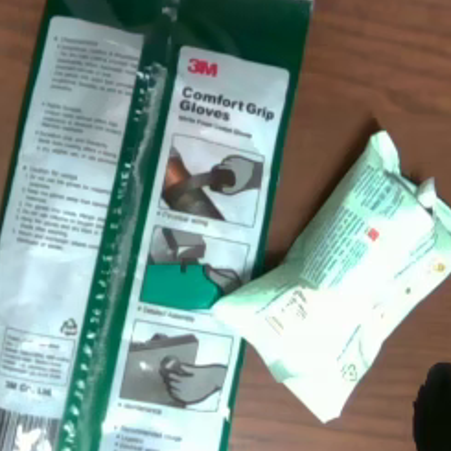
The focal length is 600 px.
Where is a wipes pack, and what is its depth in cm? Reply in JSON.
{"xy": [383, 242], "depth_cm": 28.6}
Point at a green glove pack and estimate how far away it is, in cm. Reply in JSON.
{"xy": [89, 429], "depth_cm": 28.2}
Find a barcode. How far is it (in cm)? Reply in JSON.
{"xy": [15, 442], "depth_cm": 27.8}
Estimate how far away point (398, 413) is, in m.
0.314
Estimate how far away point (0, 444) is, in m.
0.277
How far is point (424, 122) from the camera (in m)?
0.327
